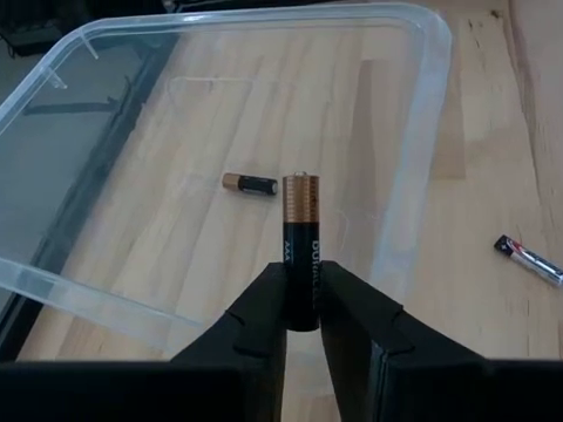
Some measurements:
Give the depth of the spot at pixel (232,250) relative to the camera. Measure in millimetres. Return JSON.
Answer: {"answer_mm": 313}
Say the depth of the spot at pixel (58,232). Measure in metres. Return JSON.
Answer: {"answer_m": 0.349}
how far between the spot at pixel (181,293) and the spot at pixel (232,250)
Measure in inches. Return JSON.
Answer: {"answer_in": 2.1}
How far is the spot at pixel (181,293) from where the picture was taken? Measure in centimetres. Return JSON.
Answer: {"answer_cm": 30.1}
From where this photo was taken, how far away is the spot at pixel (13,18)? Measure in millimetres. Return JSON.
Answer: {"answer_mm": 2243}
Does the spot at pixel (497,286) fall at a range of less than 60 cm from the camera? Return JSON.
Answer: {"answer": true}
